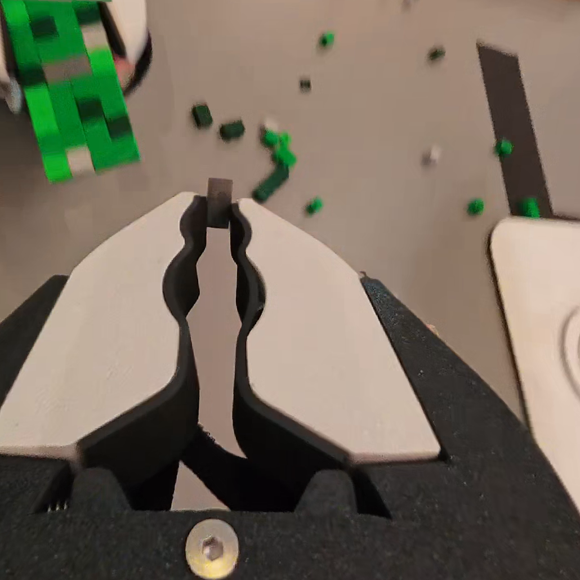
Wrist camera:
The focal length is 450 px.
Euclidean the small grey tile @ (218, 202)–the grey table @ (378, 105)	29.6 cm
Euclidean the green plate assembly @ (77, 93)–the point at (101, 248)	7.5 cm
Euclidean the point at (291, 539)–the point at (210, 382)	23.1 cm
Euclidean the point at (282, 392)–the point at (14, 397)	4.2 cm
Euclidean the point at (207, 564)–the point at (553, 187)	47.1 cm
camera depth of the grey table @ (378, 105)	38.2 cm
